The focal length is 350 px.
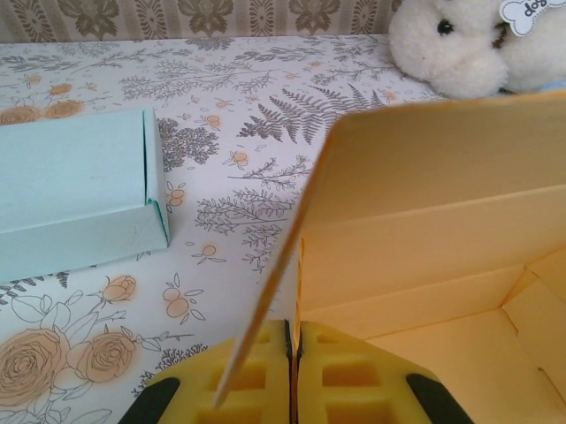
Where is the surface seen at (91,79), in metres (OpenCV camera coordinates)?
(-0.204, -0.140, 0.358)

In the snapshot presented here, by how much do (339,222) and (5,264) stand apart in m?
0.204

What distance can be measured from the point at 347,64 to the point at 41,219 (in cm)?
34.4

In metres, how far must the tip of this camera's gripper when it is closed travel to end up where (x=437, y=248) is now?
0.069

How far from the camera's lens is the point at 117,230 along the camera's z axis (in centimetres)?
20.3

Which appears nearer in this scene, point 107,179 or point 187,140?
point 107,179

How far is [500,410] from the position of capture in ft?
0.536

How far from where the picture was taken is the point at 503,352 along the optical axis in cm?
17.9

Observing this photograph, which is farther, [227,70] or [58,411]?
[227,70]

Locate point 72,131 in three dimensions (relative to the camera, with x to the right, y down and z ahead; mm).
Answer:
(-147, -56, 236)

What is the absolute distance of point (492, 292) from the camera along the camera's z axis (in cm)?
18.1

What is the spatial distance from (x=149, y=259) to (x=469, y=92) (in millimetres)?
334

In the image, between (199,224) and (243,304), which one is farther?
(199,224)

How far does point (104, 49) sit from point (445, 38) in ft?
1.227

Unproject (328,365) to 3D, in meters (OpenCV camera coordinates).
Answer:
(0.009, 0.031, 0.069)

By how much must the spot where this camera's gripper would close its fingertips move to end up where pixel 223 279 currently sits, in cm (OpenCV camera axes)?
(-4.1, 0.8, 12.2)

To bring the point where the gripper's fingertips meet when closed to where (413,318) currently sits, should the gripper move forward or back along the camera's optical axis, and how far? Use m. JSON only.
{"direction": "forward", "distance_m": 0.087}

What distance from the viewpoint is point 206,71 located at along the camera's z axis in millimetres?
375

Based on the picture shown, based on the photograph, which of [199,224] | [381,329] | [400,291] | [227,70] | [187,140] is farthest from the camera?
[227,70]

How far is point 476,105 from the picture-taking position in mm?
64

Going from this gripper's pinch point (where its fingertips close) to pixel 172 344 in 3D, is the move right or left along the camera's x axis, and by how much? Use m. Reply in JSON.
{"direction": "left", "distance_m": 0.064}

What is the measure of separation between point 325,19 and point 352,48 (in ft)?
0.257

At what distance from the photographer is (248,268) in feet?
0.728

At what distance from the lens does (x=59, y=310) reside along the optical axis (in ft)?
0.651

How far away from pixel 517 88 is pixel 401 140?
0.366m

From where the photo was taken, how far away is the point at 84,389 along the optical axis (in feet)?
0.566

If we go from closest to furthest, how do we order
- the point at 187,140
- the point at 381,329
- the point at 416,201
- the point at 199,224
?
the point at 416,201 → the point at 381,329 → the point at 199,224 → the point at 187,140
